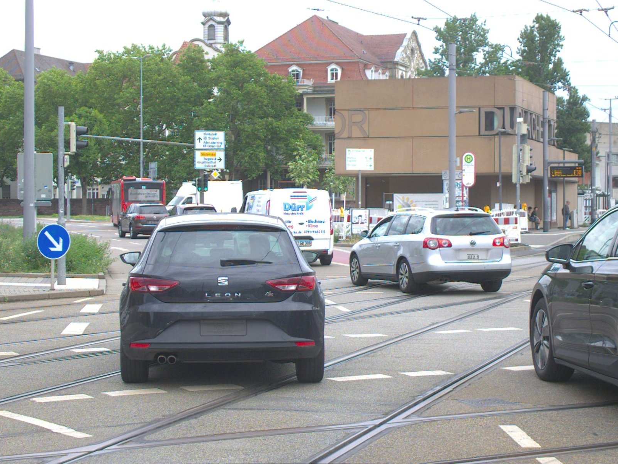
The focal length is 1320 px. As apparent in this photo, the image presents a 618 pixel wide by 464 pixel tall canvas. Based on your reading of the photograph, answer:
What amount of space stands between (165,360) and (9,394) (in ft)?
4.31

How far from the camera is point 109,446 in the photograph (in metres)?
8.41

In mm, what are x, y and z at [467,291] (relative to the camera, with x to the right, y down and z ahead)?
(2755, 1032, 23108)

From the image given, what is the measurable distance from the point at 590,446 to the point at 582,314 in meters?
2.11

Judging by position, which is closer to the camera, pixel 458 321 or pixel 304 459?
pixel 304 459

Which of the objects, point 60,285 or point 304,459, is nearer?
point 304,459

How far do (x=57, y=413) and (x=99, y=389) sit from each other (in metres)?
1.12

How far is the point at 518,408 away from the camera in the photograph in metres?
10.0

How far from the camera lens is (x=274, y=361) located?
33.5 ft

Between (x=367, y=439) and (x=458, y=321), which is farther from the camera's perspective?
(x=458, y=321)

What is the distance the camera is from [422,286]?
22759 millimetres

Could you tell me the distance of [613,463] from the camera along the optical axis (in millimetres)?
7905

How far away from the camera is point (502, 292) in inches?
904

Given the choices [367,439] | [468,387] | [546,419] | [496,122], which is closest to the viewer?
[367,439]

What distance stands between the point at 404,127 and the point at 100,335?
5106cm

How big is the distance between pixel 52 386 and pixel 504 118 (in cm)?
5461

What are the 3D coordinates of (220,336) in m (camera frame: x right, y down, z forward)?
(-0.68, 0.80, 10.23)

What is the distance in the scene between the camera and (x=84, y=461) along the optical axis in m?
7.99

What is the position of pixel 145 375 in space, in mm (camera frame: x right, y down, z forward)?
(-1317, 1143, 10637)

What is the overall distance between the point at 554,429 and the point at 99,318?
380 inches

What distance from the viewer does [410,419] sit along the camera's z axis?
940cm

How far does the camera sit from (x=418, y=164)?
65169mm

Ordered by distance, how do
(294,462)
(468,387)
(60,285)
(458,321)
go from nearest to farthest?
(294,462) → (468,387) → (458,321) → (60,285)
